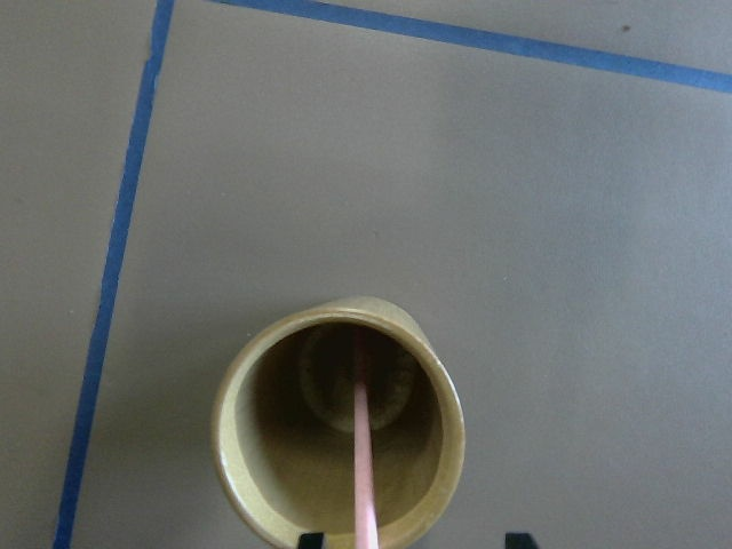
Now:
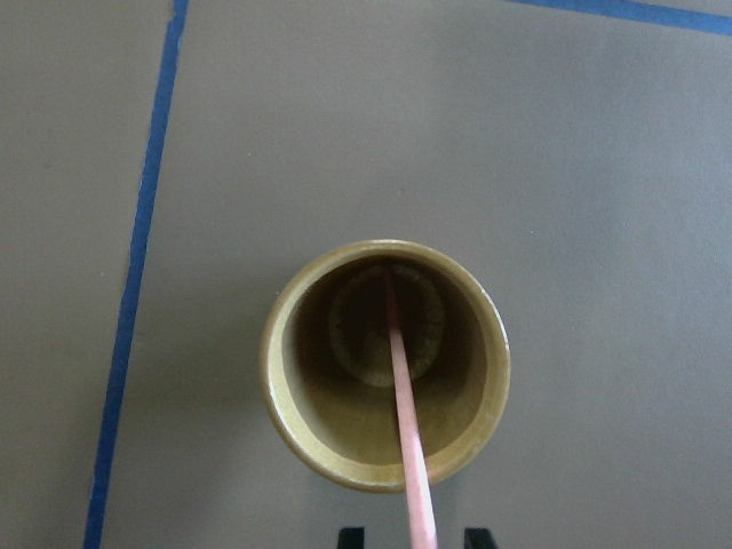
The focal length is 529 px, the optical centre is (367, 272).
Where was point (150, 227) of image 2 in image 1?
[122, 264]
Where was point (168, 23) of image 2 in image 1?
[146, 61]
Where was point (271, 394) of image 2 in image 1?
[223, 462]
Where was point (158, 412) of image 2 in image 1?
[125, 452]
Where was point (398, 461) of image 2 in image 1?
[352, 531]
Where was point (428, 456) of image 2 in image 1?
[382, 527]
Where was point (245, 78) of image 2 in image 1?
[221, 118]
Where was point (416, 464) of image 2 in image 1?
[368, 538]
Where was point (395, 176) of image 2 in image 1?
[369, 220]
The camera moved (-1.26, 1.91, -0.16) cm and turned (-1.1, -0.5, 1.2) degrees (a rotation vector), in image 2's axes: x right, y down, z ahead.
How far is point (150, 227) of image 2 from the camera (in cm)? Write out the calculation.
Same point in image 1: (122, 264)
Lens distortion: small
Corrected for the turn = (122, 264) rotated by (1.1, 0.5, -1.2) degrees = (127, 259)
Disparity in y = 259 - 227 = 32 px
Pixels from centre = 259 - 272 = -13 px
Depth = (focal length × move down - pixels from centre × move ahead) / disparity = (529 × 1.91 - (-13) × (-0.16)) / 32 = (1010.39 - 2.08) / 32 = 1008.31 / 32 = 31.5 cm
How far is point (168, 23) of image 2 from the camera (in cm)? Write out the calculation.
Same point in image 1: (146, 61)
Lens distortion: small
Corrected for the turn = (146, 61) rotated by (1.1, 0.5, -1.2) degrees = (145, 55)
Disparity in y = 55 - 23 = 32 px
Pixels from centre = 55 - 272 = -217 px
Depth = (focal length × move down - pixels from centre × move ahead) / disparity = (529 × 1.91 - (-217) × (-0.16)) / 32 = (1010.39 - 34.72) / 32 = 975.67 / 32 = 30.5 cm
